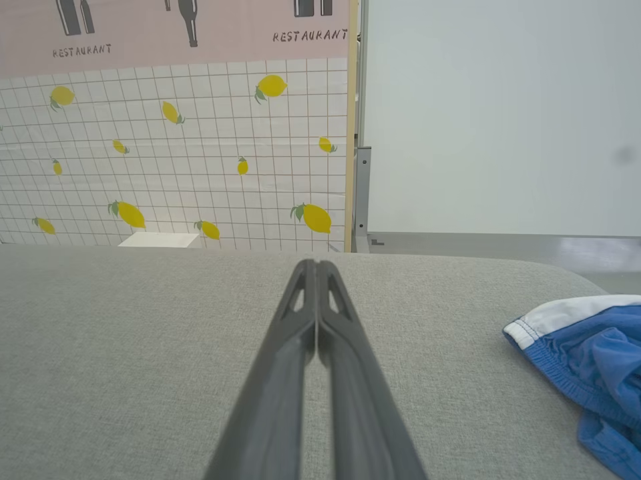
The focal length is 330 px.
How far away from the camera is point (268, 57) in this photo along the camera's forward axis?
0.77 metres

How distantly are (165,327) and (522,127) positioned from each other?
1064mm

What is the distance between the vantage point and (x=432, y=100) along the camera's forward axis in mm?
952

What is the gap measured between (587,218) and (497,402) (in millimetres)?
1117

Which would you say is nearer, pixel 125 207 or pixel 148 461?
pixel 148 461

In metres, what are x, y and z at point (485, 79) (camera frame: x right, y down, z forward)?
(0.452, -0.444, 0.918)

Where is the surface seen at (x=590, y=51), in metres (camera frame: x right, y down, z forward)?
(0.710, -0.498, 0.866)

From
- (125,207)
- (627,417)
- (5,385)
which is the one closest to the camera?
(627,417)

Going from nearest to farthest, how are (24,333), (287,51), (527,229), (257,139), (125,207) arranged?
(24,333), (287,51), (257,139), (125,207), (527,229)

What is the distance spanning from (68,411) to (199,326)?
0.12m

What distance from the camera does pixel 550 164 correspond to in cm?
100.7

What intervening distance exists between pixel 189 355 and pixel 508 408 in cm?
24.8

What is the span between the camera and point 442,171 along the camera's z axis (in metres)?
1.04

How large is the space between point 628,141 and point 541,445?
3.723 ft

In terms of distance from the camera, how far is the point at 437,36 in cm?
88.1

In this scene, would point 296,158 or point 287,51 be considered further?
point 296,158

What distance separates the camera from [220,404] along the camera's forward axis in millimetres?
237

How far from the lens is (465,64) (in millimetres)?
906

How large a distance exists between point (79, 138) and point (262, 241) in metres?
0.60

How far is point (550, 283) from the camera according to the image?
1.274 feet

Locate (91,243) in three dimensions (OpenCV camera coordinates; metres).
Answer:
(-0.771, 0.012, 1.067)

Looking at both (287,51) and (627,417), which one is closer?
(627,417)

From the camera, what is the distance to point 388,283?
0.38 meters
